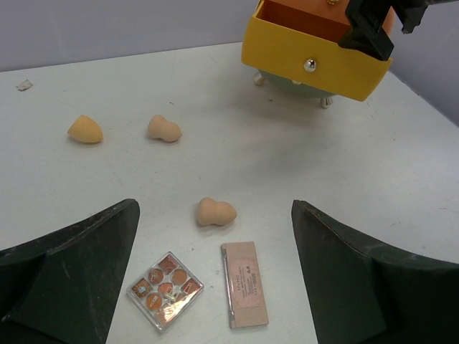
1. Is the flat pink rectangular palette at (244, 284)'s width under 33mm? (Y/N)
N
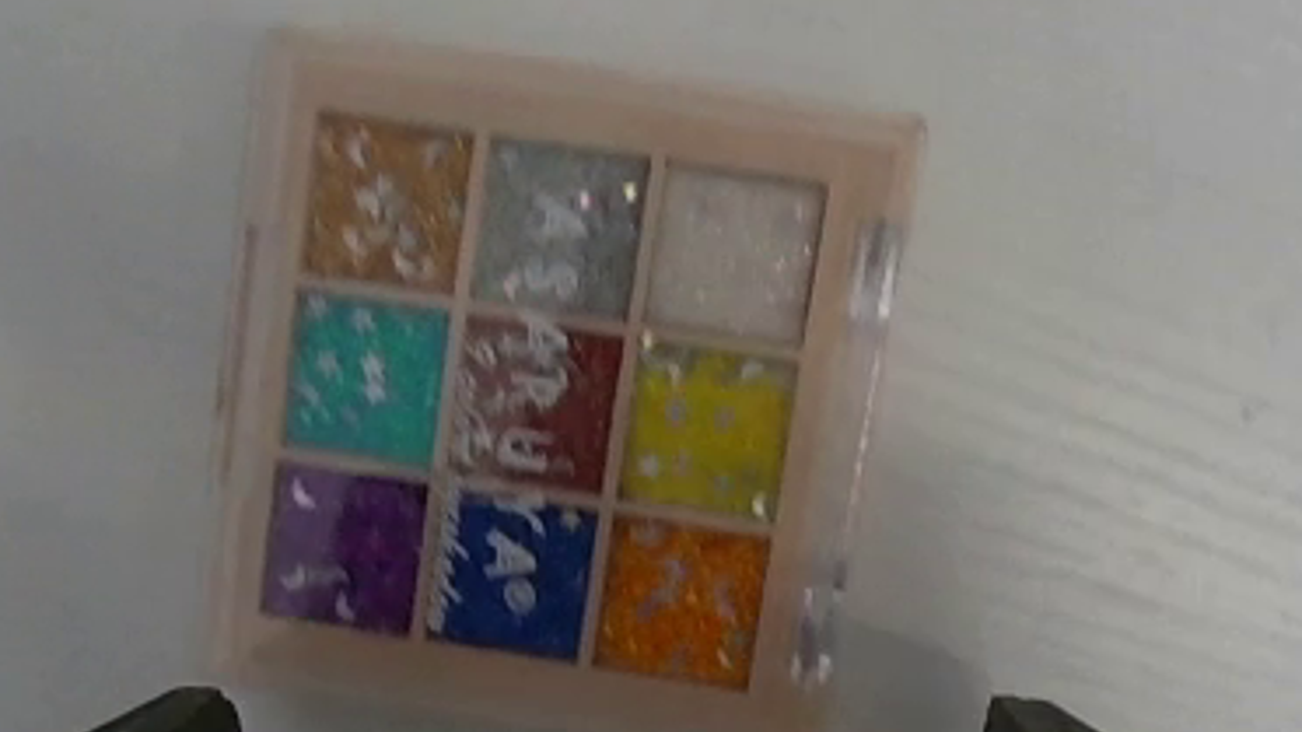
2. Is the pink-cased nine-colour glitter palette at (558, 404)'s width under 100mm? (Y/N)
Y
